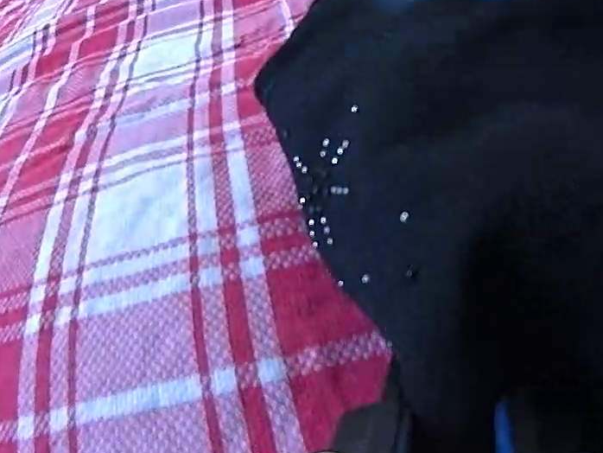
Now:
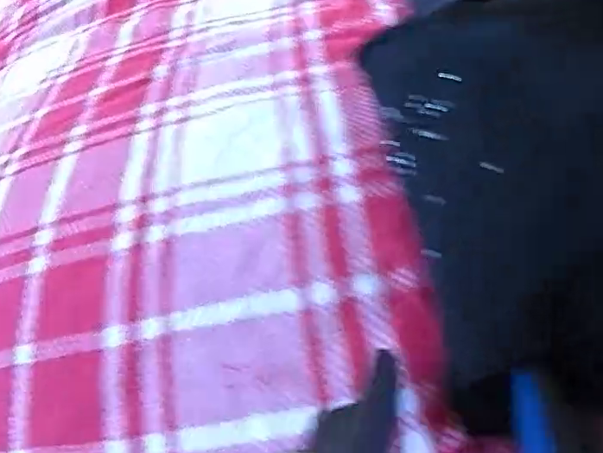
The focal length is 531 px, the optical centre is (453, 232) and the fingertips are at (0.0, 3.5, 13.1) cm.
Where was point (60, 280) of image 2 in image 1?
out of view
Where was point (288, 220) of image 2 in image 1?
[191, 298]
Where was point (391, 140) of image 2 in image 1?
[297, 200]
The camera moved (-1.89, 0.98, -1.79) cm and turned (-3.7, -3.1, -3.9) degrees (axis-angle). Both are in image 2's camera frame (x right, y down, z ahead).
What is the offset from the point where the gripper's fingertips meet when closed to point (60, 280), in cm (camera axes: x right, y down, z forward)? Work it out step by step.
In image 1: out of view, so can't triangulate
Depth by eye ≈ 15.9 cm
Right of the camera ≈ -14.8 cm
Down from the camera ≈ 1.8 cm
Offset = (right, down, depth) - fingertips = (-14.8, 1.8, 15.9) - (0.0, 3.5, 13.1) = (-14.8, -1.7, 2.8) cm
Between the fingers? no
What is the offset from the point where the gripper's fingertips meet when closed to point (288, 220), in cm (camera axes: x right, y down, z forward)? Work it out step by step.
In image 1: (191, 298)
Lens distortion: too large to triangulate
Depth by eye ≈ 17.9 cm
Right of the camera ≈ -5.8 cm
Down from the camera ≈ -0.4 cm
Offset = (right, down, depth) - fingertips = (-5.8, -0.4, 17.9) - (0.0, 3.5, 13.1) = (-5.8, -3.9, 4.8) cm
Between the fingers? no
